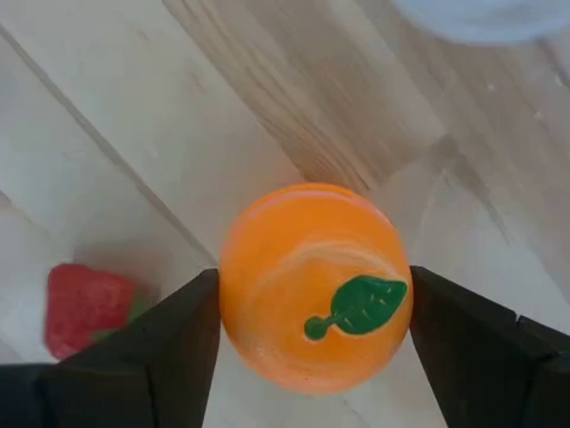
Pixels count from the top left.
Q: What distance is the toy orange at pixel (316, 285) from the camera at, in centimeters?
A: 8.6 centimeters
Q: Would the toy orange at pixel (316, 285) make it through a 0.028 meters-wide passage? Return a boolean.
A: false
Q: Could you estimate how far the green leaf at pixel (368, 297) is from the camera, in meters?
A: 0.086 meters
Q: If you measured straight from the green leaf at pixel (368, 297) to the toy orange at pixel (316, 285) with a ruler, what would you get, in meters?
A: 0.012 meters
